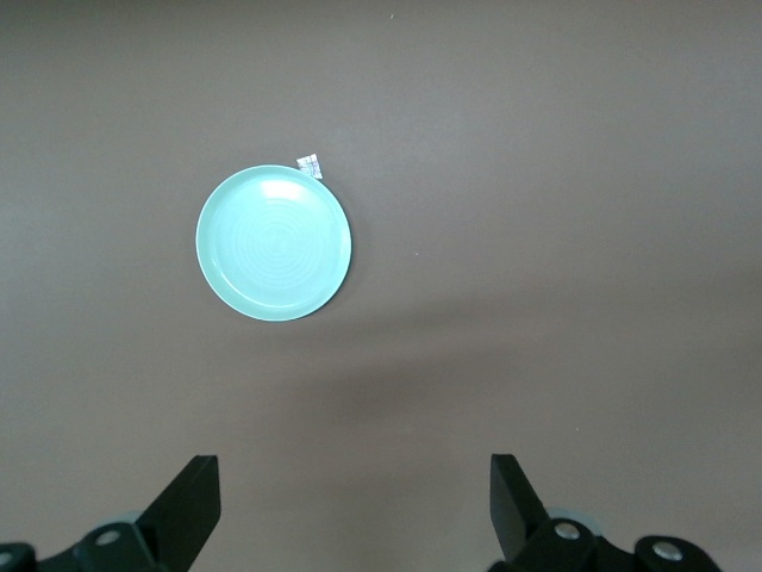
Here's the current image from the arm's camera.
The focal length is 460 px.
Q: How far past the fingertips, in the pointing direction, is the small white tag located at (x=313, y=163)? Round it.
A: Roughly 0.40 m ahead of the tips.
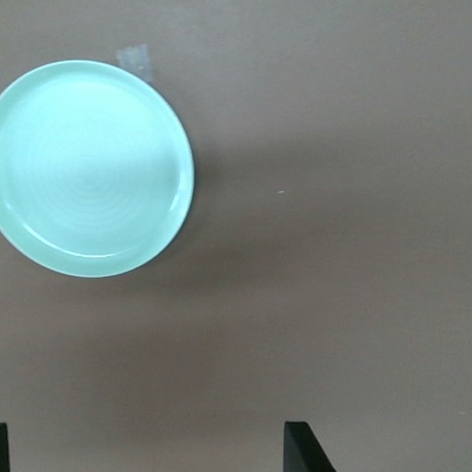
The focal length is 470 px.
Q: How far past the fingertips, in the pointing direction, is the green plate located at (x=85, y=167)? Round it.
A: Roughly 0.26 m ahead of the tips.
